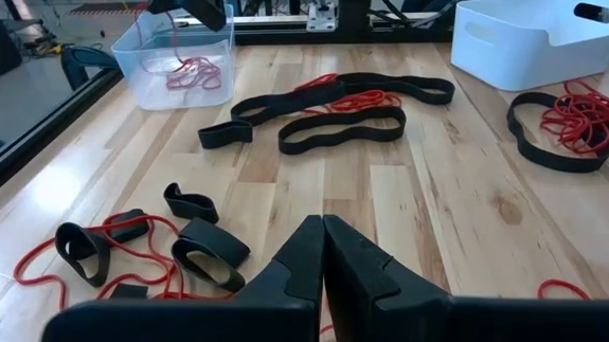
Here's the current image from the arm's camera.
The surface at 320,30 and the surface at 490,276: which of them is farther from the lens?
Answer:
The surface at 320,30
Give me the direct distance from the surface at 320,30 to the surface at 404,147. A rough figure will do.
Answer:
About 337 mm
How far away does the surface at 347,129 sit from the point where this was shot? A rough figure will do.
Answer:
About 367 mm
i need the depth for the surface at 40,207
A rough figure will do.
Answer:
About 302 mm
Can you tell me which is farther away, the surface at 47,99 or the surface at 404,147?
Answer:
The surface at 47,99
Can you tell how far the surface at 197,155 is from the camera? A rough figure will do.
Answer:
About 358 mm
